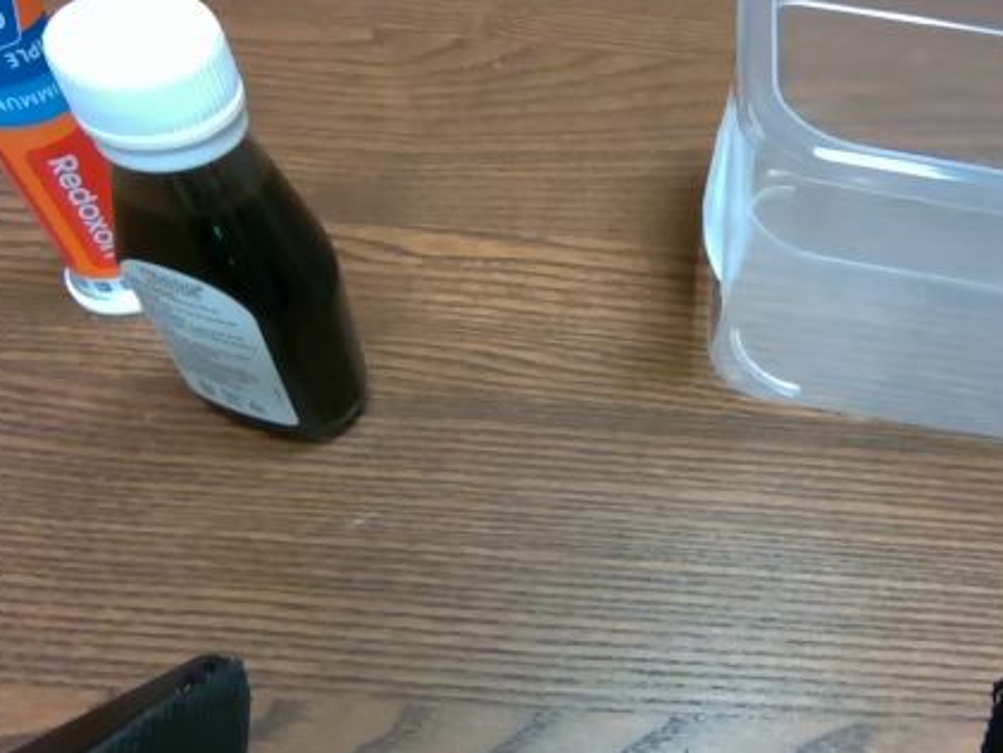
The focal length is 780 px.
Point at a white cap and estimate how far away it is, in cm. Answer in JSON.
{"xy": [139, 53], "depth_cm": 13.6}
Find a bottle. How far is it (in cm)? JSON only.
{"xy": [227, 258], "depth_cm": 16.5}
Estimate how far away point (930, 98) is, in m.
0.350
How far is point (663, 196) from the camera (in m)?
0.294
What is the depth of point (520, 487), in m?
0.220
